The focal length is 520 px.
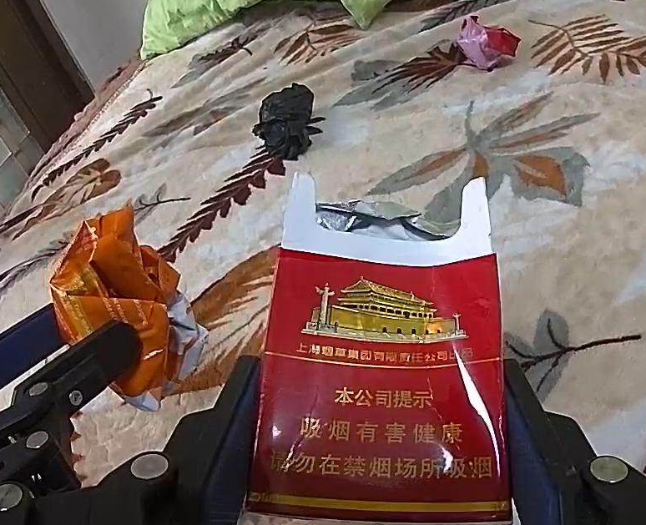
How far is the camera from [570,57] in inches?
16.16

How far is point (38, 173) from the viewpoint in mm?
713

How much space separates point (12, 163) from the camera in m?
1.00

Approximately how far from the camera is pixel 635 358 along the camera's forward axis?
208 mm

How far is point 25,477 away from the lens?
0.347ft

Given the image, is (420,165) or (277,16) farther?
(277,16)

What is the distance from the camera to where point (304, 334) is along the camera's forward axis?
0.11 meters

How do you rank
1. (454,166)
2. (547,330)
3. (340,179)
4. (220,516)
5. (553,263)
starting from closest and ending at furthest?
1. (220,516)
2. (547,330)
3. (553,263)
4. (454,166)
5. (340,179)

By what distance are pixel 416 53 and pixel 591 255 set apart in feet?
1.12

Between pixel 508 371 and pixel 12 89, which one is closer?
pixel 508 371

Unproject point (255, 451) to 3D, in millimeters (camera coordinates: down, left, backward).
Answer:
(39, 14, -100)

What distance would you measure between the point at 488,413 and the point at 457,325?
21 millimetres

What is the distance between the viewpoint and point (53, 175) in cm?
66.3

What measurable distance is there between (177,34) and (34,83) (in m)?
0.52

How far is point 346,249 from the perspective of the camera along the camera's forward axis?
0.13 metres

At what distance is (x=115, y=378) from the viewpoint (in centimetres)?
17.3

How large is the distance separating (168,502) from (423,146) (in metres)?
0.36

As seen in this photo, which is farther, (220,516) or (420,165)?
(420,165)

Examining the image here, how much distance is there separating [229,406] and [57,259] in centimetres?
46.7

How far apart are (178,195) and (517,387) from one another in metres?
0.42

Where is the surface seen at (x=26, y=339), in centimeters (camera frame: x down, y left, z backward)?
(3.3, 12.3, -18.5)

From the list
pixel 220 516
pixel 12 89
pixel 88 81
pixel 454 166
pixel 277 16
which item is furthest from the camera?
pixel 88 81

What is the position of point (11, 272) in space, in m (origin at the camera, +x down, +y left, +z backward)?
(0.016, 0.356, -0.507)
